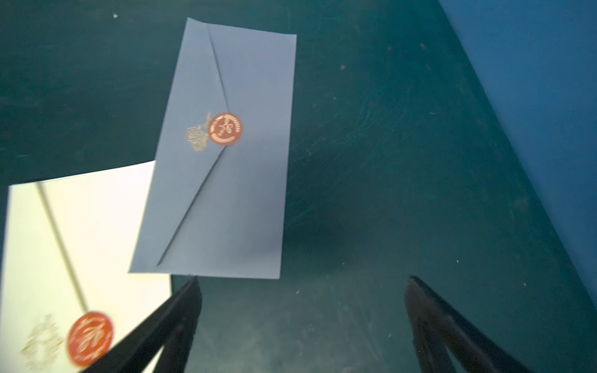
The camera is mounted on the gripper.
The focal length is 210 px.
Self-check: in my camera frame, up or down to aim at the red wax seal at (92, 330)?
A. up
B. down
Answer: B. down
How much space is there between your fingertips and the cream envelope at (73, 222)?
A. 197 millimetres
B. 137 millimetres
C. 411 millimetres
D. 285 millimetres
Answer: A. 197 millimetres
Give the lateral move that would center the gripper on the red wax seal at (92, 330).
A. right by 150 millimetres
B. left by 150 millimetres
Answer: B. left by 150 millimetres
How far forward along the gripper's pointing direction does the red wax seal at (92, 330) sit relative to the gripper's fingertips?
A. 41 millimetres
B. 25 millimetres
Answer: B. 25 millimetres
